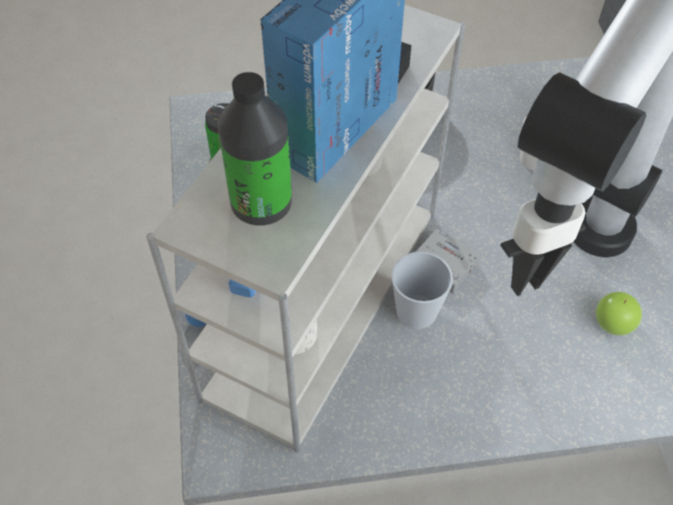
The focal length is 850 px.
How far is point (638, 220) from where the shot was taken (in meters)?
1.435

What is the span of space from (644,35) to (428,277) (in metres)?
0.600

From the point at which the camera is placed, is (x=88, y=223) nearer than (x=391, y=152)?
No

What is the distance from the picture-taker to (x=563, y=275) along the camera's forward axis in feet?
4.502

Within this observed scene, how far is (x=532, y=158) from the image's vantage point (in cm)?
147.0

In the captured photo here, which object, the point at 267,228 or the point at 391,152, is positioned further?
the point at 391,152

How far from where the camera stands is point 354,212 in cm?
109.1

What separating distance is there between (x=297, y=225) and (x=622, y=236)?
68.4 centimetres

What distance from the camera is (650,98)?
1.068 meters

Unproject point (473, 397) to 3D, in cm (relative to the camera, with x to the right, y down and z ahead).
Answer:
(20.2, 21.4, 125.0)

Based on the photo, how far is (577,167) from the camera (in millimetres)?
775

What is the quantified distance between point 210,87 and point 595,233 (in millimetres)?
1597

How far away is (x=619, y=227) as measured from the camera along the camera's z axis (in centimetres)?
136.4

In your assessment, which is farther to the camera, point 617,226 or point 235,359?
point 617,226

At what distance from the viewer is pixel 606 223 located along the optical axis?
1352mm

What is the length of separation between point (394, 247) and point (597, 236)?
329mm

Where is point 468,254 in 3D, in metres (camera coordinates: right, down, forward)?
(0.213, 0.003, 1.362)
